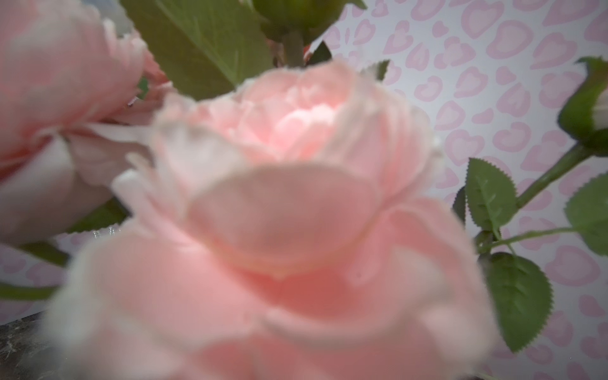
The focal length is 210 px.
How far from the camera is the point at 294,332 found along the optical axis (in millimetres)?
41

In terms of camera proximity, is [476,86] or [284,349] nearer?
[284,349]

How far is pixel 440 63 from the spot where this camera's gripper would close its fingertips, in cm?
61.9

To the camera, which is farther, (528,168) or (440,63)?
(440,63)

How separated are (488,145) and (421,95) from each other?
17.9 cm

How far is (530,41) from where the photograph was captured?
428 millimetres

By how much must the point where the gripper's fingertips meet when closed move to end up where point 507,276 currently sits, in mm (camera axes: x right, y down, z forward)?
(111, -7, 20)

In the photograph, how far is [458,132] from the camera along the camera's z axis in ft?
1.597

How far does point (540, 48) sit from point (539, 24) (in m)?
0.046

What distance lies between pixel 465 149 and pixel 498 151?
5.8cm

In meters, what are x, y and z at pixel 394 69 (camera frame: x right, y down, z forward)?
(0.241, -0.293, 0.549)

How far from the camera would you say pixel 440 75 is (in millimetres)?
502

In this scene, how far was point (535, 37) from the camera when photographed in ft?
1.392

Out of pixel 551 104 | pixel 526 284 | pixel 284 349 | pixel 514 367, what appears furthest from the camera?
pixel 514 367

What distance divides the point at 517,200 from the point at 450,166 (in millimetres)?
453

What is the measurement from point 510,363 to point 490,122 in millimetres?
480

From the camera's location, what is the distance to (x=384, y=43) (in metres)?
0.561

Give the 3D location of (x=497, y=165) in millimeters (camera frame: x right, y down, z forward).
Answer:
(420, -51, 455)

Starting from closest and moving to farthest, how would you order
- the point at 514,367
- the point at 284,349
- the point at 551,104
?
the point at 284,349, the point at 551,104, the point at 514,367

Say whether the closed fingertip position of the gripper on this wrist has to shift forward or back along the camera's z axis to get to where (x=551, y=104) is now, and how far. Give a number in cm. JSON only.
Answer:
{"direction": "forward", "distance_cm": 31.9}

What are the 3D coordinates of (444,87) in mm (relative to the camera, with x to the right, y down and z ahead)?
(336, -226, 500)

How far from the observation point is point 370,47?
1.898 ft

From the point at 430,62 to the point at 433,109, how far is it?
10.6cm

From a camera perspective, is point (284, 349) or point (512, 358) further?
point (512, 358)

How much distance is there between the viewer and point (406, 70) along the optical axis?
53.7 centimetres

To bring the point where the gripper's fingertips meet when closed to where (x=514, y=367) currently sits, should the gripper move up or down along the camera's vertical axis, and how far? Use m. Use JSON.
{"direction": "down", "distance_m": 0.296}

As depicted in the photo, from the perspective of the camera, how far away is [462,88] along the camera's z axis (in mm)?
483
